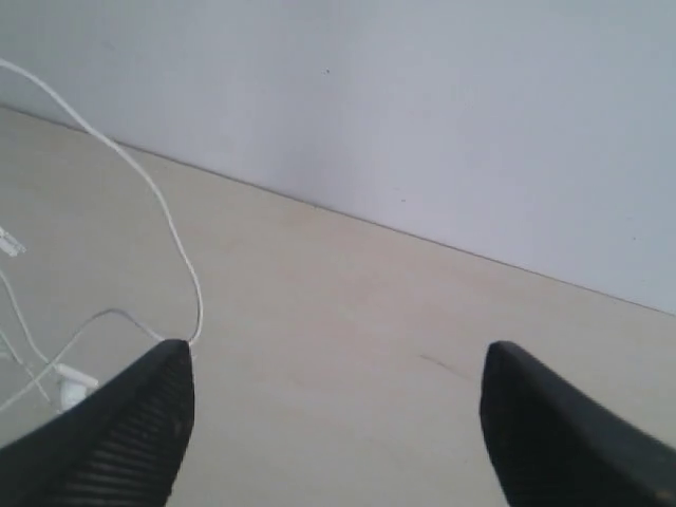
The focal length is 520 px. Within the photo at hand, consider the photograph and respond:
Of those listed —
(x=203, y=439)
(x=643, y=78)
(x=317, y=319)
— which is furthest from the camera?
(x=317, y=319)

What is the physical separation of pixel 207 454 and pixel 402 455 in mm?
149

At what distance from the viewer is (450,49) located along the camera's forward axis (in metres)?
0.407

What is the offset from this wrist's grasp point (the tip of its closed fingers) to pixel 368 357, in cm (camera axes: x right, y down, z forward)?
(2.8, 7.8, 33.9)

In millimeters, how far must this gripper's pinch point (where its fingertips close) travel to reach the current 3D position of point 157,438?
40

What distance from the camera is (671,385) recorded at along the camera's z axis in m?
0.460

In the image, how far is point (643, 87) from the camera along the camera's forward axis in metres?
0.374

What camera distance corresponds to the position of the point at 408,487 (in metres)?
0.390

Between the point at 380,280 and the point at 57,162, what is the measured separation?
0.396 m

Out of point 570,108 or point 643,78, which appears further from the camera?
point 570,108

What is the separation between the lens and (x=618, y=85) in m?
0.379

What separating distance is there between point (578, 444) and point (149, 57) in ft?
1.772

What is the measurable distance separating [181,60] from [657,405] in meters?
0.532

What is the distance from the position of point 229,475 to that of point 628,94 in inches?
15.88

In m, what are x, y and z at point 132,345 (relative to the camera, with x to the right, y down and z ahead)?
(-0.176, 0.097, 0.453)

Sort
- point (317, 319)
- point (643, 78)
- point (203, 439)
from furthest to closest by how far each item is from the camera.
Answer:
point (317, 319)
point (203, 439)
point (643, 78)

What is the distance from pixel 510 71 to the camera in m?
0.401

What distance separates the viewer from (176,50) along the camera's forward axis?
506 millimetres

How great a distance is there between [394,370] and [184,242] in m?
0.248

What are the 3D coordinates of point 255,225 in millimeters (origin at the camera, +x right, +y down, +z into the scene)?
(-87, -8, 556)

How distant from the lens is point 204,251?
0.528 meters

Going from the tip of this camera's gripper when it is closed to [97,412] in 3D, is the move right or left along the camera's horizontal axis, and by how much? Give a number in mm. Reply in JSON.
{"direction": "left", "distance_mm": 38}

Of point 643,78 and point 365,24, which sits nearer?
point 643,78

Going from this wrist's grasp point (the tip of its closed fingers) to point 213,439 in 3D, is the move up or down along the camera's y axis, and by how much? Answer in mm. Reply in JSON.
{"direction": "down", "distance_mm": 127}

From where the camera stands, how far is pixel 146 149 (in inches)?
24.66

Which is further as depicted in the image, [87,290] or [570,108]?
[87,290]

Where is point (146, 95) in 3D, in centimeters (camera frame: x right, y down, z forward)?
(-20.4, -14.8, 56.3)
